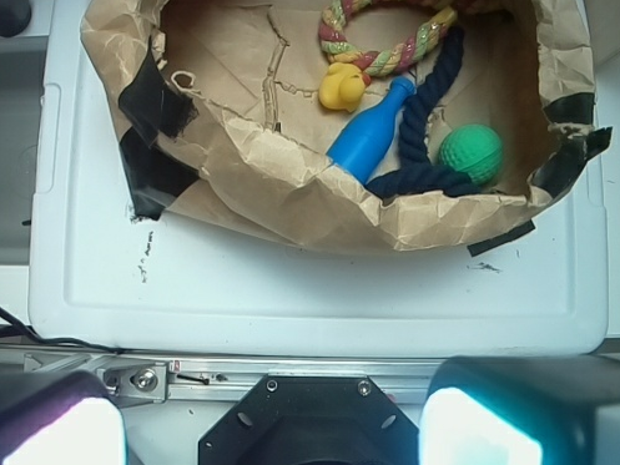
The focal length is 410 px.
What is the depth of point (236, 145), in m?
0.170
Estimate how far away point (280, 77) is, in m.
0.298
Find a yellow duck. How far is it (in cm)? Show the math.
Pixel: (343, 87)
Endpoints: (325, 78), (360, 96)
Apparent span = sqrt((360 - 325)^2 + (96 - 78)^2) = 39 px
True span: about 2.8 cm
Depth = focal length * true span / apparent span = 410 * 2.8 / 39 = 29.4 cm
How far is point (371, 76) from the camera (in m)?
0.288
